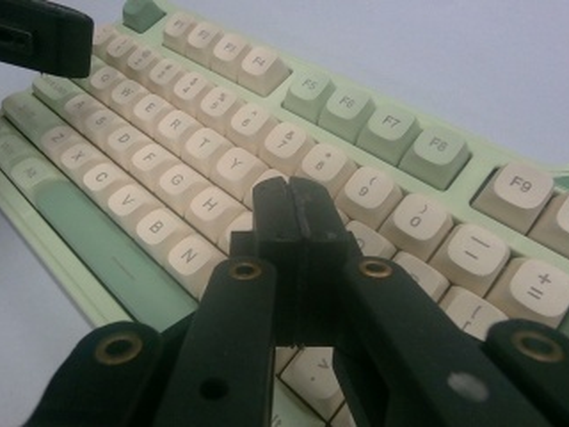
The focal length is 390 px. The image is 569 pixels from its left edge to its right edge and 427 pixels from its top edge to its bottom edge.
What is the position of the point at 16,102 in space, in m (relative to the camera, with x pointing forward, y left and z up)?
(0.186, 0.135, 0.056)

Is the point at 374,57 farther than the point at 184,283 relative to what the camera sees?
Yes

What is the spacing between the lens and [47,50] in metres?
0.139

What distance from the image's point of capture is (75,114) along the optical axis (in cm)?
17.7

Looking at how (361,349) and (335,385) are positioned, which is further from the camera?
(335,385)

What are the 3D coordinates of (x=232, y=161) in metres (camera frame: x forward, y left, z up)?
(0.151, 0.021, 0.021)

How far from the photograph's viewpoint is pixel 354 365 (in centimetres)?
7.2

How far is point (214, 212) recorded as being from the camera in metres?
0.140

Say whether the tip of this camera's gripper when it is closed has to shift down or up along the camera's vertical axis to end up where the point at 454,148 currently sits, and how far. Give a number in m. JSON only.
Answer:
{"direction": "up", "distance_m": 0.029}

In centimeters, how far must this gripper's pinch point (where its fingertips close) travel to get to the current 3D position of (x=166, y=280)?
4.9

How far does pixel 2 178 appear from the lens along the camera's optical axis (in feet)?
0.554

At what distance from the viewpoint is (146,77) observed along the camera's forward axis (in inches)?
7.32

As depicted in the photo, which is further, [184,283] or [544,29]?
[544,29]

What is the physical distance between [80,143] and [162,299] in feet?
0.290

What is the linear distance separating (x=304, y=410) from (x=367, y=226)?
0.059 m

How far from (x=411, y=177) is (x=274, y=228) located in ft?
0.263

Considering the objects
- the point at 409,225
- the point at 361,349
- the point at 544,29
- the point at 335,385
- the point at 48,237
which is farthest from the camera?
the point at 544,29

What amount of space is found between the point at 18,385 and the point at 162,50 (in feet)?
0.551

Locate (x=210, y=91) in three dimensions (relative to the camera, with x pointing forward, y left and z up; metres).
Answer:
(0.169, 0.033, 0.054)

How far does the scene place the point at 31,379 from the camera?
0.143 m

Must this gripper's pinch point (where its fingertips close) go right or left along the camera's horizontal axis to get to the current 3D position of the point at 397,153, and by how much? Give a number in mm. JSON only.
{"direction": "right", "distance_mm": 39}

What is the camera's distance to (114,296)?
0.438 feet

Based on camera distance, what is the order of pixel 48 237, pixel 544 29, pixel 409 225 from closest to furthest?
pixel 409 225, pixel 48 237, pixel 544 29

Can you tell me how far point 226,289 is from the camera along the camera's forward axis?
0.219ft

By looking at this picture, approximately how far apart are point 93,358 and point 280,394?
0.067 metres

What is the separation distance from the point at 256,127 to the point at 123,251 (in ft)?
0.230

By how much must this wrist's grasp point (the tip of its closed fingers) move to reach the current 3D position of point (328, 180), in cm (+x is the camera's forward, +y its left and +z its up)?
(2.6, -1.4, 1.8)
